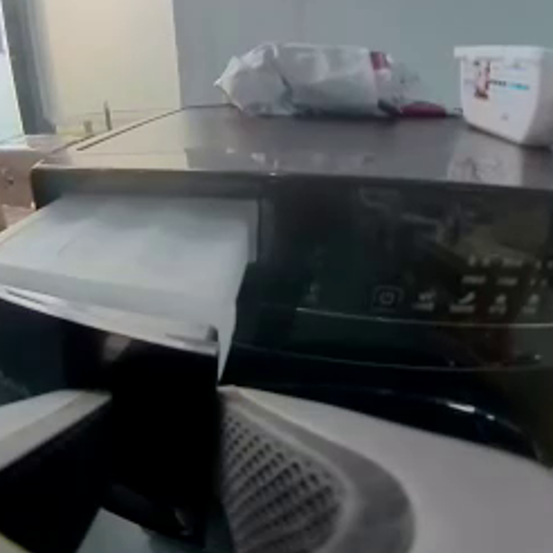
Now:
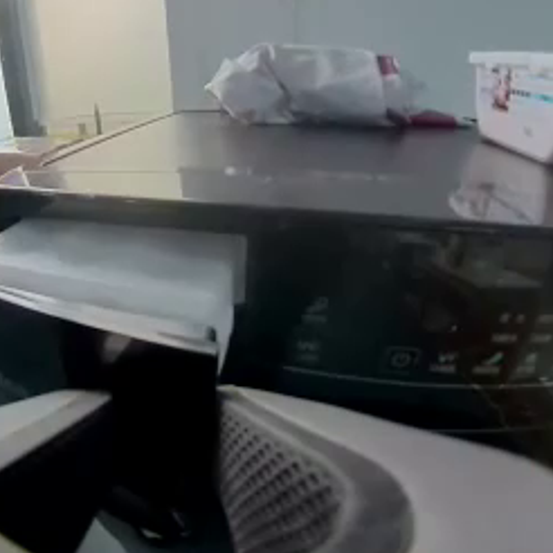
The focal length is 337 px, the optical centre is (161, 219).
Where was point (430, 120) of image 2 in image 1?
[421, 110]
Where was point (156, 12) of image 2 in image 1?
[162, 12]
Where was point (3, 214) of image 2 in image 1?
[47, 188]
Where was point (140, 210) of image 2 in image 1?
[171, 180]
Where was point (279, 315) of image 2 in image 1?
[286, 264]
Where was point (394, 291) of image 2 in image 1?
[378, 239]
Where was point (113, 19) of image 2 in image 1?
[121, 19]
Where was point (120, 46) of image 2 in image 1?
[127, 45]
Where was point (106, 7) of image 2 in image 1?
[114, 8]
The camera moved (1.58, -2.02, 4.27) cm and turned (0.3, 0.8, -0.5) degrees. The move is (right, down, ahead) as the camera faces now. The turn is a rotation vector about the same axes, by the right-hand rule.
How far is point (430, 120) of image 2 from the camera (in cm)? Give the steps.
In image 1: (421, 110)
Lens distortion: too large to triangulate
Depth by eye ≈ 36.0 cm
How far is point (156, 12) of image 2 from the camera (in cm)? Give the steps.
In image 1: (162, 12)
Lens distortion: too large to triangulate
Depth by eye ≈ 122.6 cm
